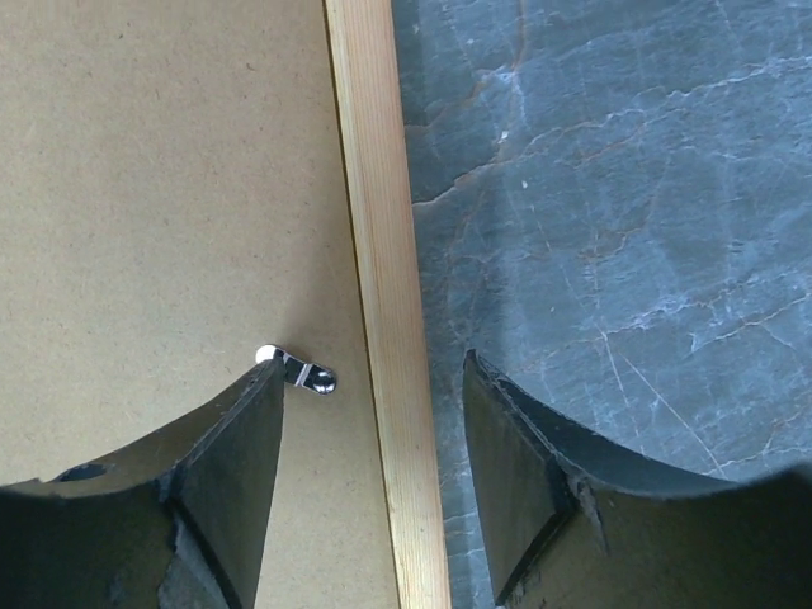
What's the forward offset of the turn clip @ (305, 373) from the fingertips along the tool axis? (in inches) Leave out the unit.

0.2

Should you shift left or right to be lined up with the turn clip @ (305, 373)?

left

